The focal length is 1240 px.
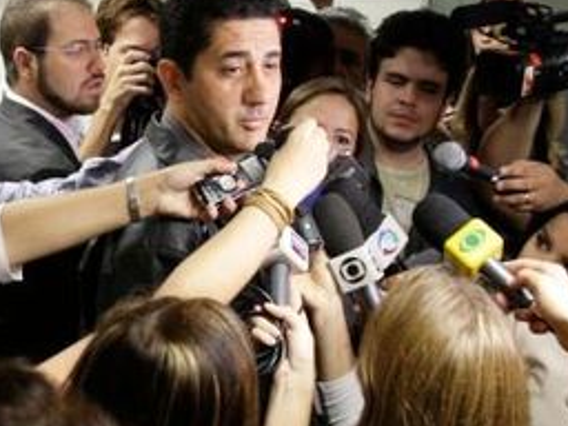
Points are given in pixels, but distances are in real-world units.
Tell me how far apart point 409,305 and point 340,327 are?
1.03 ft

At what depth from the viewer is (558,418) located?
1.88 meters

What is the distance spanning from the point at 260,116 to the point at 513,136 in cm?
139

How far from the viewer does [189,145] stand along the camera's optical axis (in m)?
2.27

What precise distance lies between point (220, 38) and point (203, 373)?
1.03 metres

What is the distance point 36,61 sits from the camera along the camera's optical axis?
294cm

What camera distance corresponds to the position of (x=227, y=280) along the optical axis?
1.75 meters

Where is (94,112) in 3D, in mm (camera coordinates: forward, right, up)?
(2998, -459, 245)

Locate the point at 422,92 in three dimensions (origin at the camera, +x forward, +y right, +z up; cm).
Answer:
(313, 33, 29)

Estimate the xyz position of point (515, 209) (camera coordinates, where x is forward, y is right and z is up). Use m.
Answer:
(3.00, 0.54, 0.00)

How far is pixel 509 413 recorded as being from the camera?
1621mm

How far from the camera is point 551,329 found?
156 cm

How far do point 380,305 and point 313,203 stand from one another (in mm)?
436

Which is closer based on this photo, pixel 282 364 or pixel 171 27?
pixel 282 364

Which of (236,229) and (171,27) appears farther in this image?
(171,27)

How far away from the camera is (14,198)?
2335 mm

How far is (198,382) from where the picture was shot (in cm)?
134

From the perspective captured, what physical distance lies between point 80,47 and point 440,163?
897 mm

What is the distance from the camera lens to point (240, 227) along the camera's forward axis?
5.94 feet

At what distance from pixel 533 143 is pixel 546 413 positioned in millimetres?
1816
